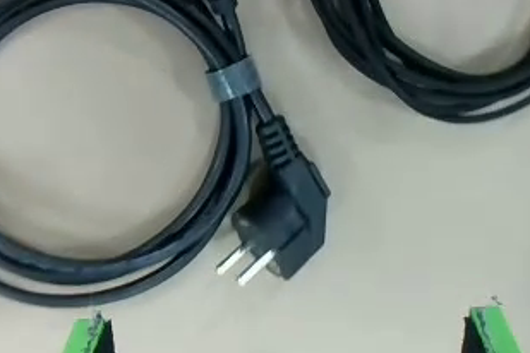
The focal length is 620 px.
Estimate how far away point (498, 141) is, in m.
0.286
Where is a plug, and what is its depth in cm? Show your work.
Position in the image: (280, 225)
Edge pixels: (249, 197), (325, 219)
Size in pixels = sqrt((325 - 249)^2 + (219 - 197)^2) = 79 px
Physical size ≈ 3.3 cm
Depth = focal length * physical size / size in pixels = 620 * 3.3 / 79 = 25.9 cm
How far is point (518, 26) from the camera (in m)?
0.278
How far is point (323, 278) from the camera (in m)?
0.282
